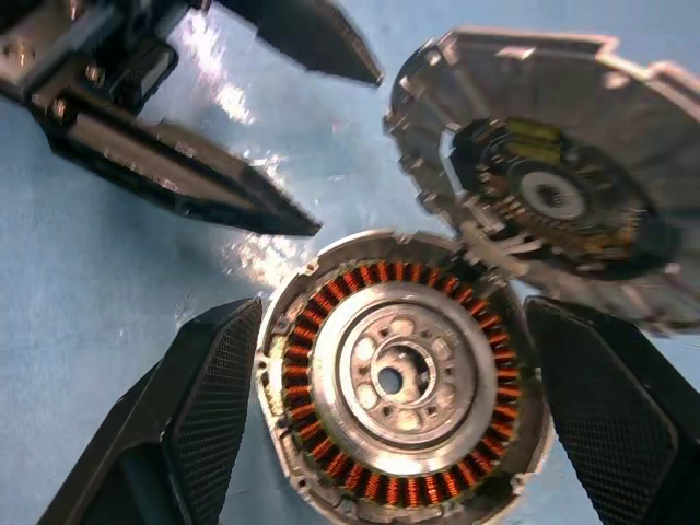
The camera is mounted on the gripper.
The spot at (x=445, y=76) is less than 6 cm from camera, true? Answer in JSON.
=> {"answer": false}
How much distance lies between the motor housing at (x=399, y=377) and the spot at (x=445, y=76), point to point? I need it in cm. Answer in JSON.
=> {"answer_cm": 9}
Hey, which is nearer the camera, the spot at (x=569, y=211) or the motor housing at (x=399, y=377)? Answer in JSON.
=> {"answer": "spot at (x=569, y=211)"}
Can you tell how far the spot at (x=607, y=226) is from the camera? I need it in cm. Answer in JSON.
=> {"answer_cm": 10}
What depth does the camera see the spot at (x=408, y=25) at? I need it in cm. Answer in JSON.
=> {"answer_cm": 23}
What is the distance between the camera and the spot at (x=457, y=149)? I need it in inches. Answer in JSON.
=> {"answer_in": 4}
